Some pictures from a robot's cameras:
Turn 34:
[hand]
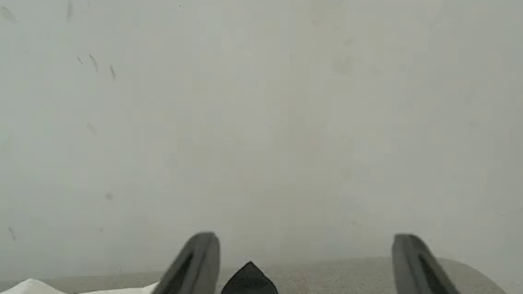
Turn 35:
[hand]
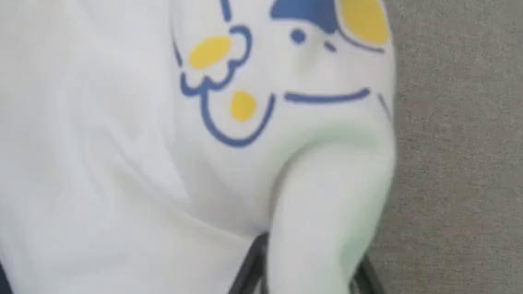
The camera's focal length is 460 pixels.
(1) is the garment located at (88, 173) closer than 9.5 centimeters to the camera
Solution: nope
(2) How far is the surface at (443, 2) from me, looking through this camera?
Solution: 30.5 centimeters
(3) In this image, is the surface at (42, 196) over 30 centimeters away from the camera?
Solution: nope
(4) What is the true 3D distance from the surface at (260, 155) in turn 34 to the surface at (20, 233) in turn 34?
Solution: 31.8 centimeters
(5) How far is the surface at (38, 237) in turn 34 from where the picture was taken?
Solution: 59.5 centimeters
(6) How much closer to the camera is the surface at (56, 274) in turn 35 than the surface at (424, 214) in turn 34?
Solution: 49.4 centimeters
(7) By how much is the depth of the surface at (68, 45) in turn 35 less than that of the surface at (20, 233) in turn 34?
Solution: 43.8 centimeters
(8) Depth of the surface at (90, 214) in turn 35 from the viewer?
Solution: 13.2 centimeters
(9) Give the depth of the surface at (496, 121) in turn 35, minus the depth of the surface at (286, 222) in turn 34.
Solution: -33.3 centimeters
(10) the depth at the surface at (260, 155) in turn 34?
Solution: 58.2 centimeters
